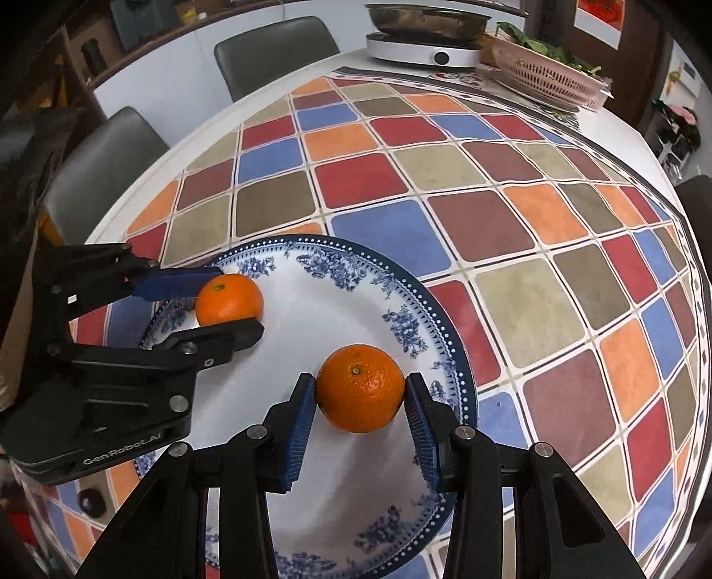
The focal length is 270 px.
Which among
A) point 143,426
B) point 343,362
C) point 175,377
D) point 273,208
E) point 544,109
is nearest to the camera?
point 143,426

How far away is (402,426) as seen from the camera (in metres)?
0.126

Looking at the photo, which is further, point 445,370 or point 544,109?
point 544,109

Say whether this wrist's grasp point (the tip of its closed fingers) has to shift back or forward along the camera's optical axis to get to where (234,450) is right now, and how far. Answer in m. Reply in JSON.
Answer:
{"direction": "back", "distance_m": 0.063}

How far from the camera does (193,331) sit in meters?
0.106

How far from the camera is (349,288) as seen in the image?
15.9 centimetres

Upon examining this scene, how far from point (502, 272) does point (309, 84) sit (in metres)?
0.444

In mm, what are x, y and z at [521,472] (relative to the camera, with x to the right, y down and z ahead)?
(49, 50, 62)

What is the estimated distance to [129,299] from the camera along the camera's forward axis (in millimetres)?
185

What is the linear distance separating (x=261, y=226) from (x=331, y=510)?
0.199 metres

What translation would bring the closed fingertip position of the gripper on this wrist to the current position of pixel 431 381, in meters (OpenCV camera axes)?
(0.034, 0.001, 0.001)

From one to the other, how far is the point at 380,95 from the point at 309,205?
249 mm

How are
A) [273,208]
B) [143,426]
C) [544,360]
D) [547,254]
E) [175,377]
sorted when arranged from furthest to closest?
[273,208]
[547,254]
[544,360]
[175,377]
[143,426]

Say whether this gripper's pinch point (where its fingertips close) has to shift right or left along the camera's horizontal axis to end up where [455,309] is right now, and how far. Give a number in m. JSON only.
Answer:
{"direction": "right", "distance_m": 0.056}

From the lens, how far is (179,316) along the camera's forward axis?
0.523ft

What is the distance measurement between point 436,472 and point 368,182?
0.211 meters

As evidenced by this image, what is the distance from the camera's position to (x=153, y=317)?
0.515ft

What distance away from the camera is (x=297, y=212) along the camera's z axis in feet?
0.667

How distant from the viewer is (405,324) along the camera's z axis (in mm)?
145

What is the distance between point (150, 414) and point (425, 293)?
0.139 m

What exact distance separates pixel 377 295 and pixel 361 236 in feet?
0.178

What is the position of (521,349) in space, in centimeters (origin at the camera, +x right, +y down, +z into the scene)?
(9.7, 2.5, 14.3)

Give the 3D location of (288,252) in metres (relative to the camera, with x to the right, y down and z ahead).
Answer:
(-0.046, -0.035, 0.171)

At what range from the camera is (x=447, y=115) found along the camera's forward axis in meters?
0.269

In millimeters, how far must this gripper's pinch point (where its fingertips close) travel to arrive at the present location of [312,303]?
58

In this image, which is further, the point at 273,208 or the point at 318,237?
the point at 273,208

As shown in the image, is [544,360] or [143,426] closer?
[143,426]
